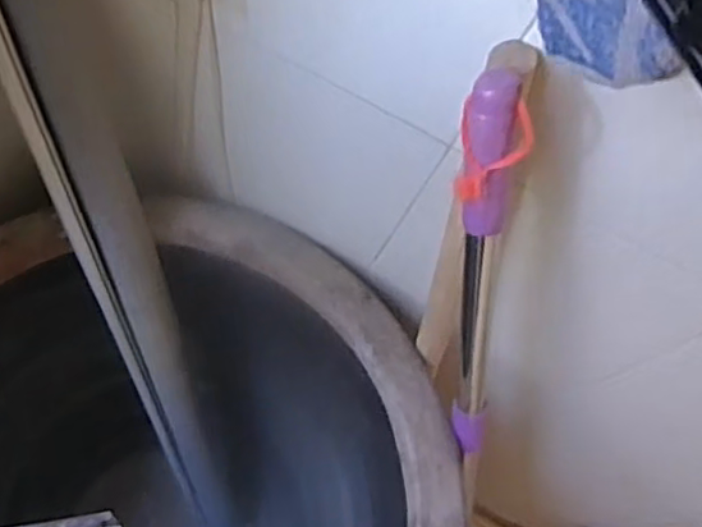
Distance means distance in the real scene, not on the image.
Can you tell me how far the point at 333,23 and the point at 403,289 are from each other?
31.1 cm

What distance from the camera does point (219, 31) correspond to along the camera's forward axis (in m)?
0.643

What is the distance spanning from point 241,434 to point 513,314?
776 mm

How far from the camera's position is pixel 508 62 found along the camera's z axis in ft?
1.701

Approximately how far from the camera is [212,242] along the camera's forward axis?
845 millimetres

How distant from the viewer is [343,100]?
25.65 inches

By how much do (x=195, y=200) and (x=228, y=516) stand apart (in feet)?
2.450

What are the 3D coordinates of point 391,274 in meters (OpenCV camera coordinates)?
(0.036, 0.013, 0.823)

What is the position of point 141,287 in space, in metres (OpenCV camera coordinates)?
(-0.234, 0.026, 0.836)

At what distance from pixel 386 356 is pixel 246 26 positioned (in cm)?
35.3

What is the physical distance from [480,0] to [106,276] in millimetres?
470

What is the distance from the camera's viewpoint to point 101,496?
1307mm

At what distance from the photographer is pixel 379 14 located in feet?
1.887

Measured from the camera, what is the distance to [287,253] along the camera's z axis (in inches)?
32.66

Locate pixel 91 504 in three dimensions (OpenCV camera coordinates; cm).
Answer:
(-46.3, 43.3, 130.4)

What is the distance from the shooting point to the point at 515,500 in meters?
1.269

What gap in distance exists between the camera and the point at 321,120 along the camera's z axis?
690 millimetres
